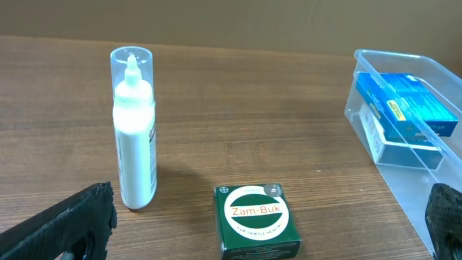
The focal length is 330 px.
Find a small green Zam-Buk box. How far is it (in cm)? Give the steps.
Pixel: (259, 238)
Edges: (217, 226), (292, 219)
Apparent span = sqrt((292 - 217)^2 + (226 - 219)^2) = 75 px
Real span: about 6.3 cm
Depth = focal length * real span / apparent span = 330 * 6.3 / 75 = 27.7 cm
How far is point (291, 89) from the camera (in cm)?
52.8
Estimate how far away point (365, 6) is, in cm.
64.4
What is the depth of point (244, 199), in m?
0.286
